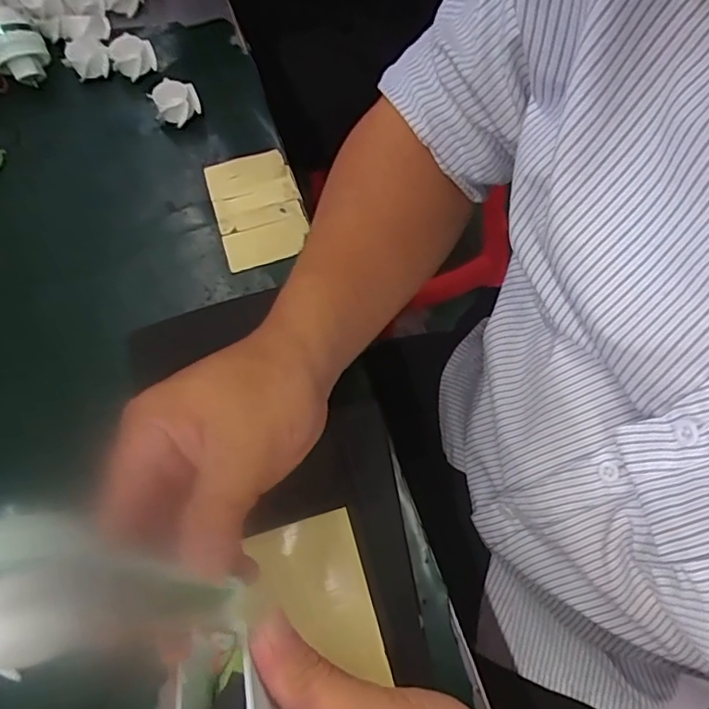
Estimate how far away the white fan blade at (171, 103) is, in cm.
40.1
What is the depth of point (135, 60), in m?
0.41
